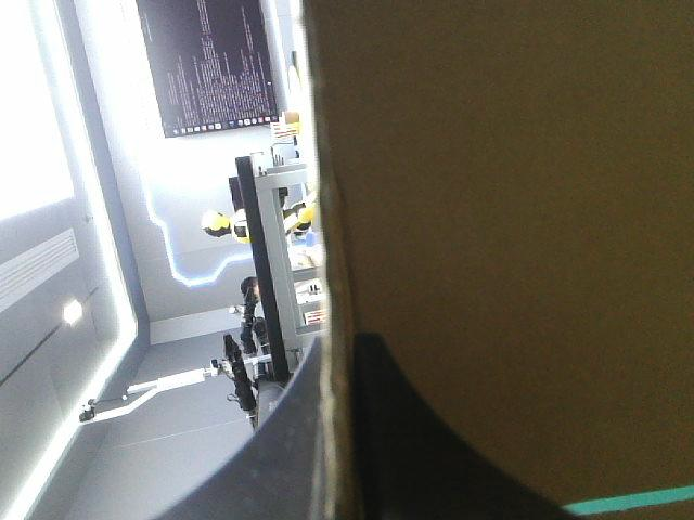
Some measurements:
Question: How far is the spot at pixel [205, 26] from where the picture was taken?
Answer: Maybe 3801 mm.

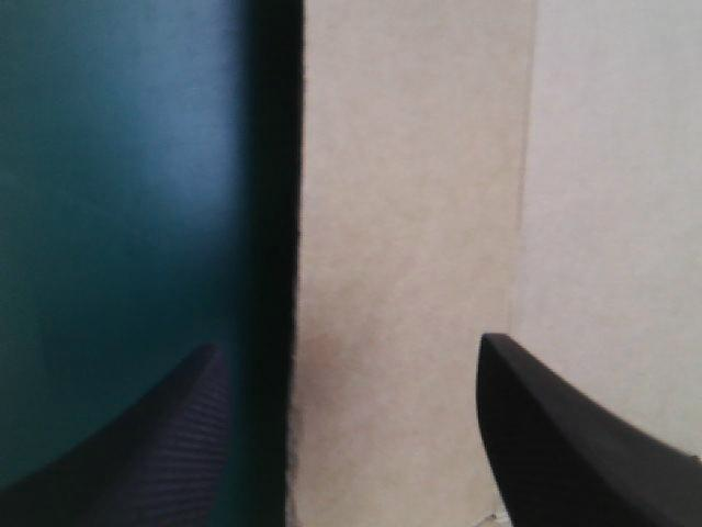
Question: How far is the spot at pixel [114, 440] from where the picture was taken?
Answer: Maybe 80 mm.

